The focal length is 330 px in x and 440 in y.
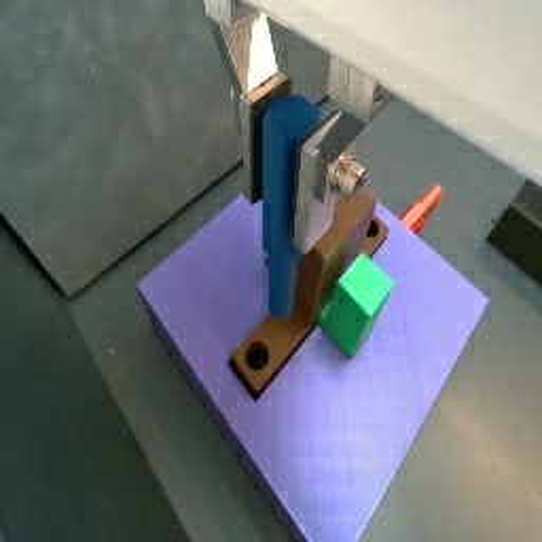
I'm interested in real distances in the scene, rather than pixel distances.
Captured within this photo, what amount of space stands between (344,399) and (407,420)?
4.9 centimetres

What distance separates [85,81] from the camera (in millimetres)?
335

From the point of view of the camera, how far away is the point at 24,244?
33.8 centimetres

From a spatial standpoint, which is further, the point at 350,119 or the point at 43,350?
the point at 43,350

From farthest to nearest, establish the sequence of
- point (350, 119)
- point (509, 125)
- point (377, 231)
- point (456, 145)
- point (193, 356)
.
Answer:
point (456, 145) > point (377, 231) > point (193, 356) > point (350, 119) > point (509, 125)

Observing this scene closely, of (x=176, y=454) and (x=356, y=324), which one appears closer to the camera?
(x=356, y=324)

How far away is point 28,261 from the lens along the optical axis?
12.79 inches

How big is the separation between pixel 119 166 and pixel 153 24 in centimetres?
12.6

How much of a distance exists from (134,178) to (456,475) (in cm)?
38.8

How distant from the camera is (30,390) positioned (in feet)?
0.679

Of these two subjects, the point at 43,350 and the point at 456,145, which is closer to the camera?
the point at 43,350

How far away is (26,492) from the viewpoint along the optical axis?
0.157 meters

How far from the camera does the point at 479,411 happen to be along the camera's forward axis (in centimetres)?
31.3

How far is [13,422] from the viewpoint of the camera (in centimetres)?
17.8

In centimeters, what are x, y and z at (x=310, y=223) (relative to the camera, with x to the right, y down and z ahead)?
(1.8, -1.4, 12.8)

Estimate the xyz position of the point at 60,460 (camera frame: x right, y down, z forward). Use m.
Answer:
(-0.119, 0.082, 0.191)

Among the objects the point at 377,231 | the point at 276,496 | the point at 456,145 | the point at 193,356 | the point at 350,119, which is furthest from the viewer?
the point at 456,145

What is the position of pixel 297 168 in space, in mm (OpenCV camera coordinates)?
(12, -29, 124)

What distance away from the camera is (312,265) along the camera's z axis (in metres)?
0.232

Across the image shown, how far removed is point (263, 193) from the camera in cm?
14.4

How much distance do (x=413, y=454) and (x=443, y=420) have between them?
4.1 centimetres

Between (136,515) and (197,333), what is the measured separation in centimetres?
10.6

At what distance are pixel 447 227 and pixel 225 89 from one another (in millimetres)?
309
